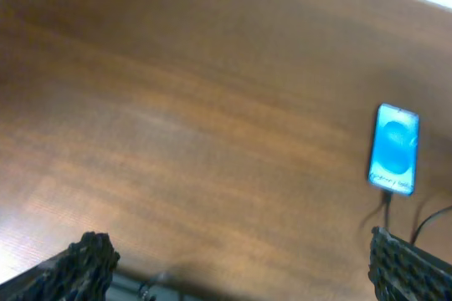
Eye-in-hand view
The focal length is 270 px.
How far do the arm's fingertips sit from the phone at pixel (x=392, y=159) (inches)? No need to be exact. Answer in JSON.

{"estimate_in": 17}

